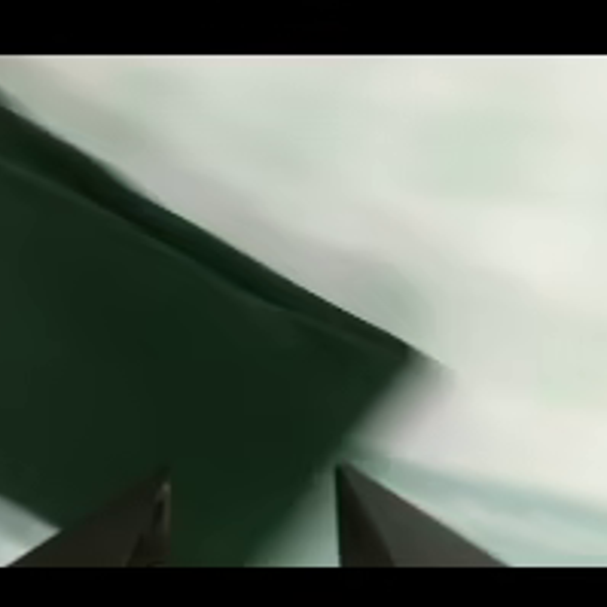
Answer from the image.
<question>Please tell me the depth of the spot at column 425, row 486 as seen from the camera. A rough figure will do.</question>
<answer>Approximately 30 cm</answer>
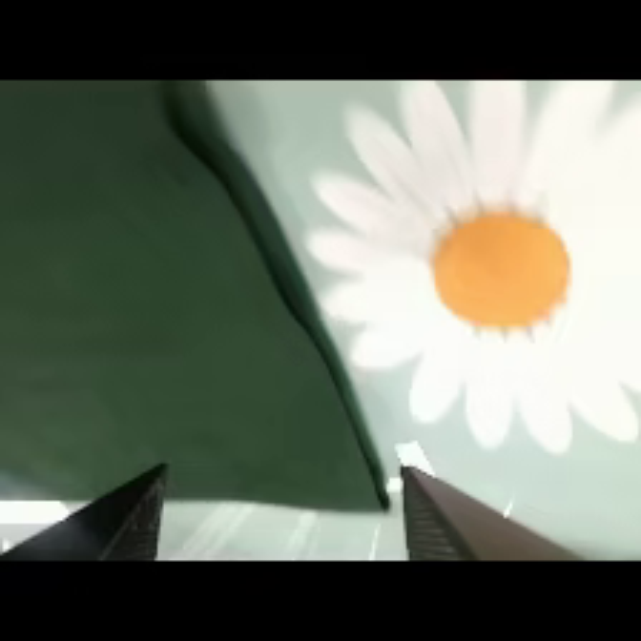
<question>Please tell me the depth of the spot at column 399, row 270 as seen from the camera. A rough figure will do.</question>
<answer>Approximately 21 cm</answer>
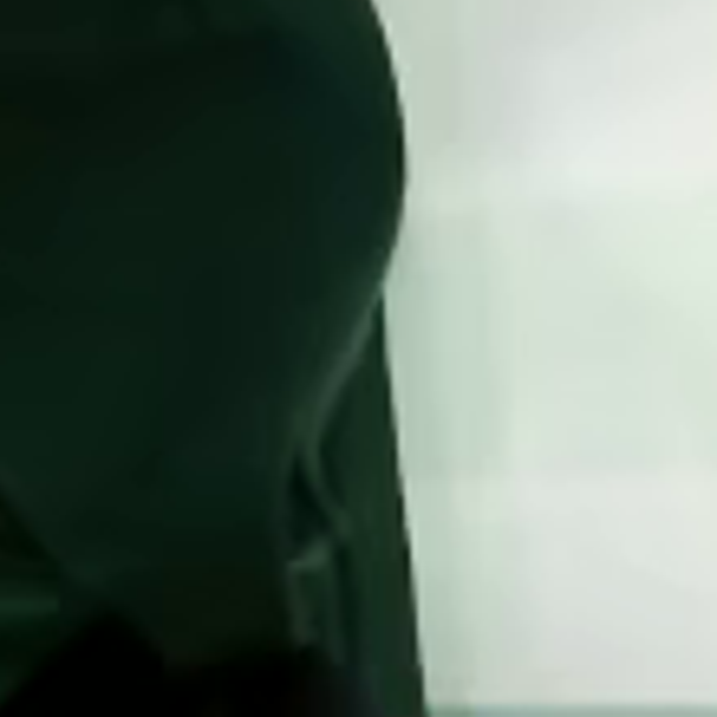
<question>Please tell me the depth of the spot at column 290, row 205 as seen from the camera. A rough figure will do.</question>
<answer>Approximately 21 cm</answer>
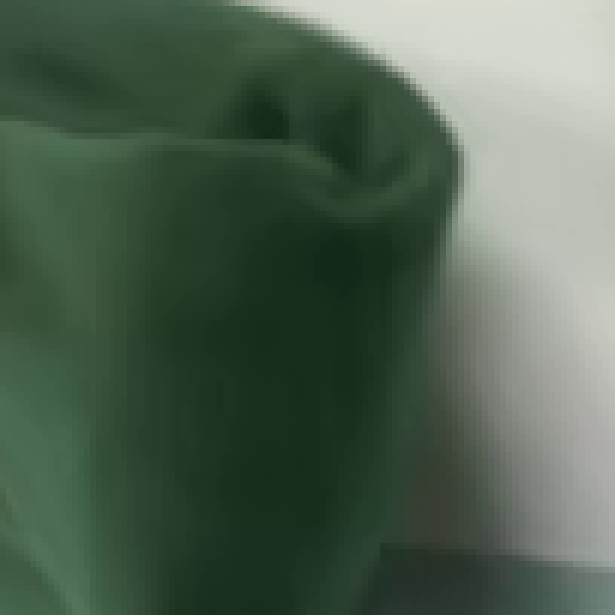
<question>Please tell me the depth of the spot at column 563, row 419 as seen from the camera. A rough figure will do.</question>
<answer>Approximately 21 cm</answer>
